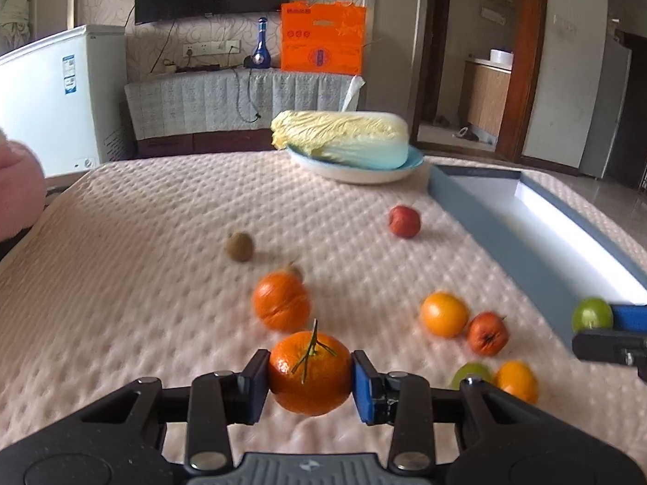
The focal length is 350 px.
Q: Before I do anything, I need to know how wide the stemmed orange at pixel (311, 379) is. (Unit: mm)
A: Around 35 mm, I'd say.
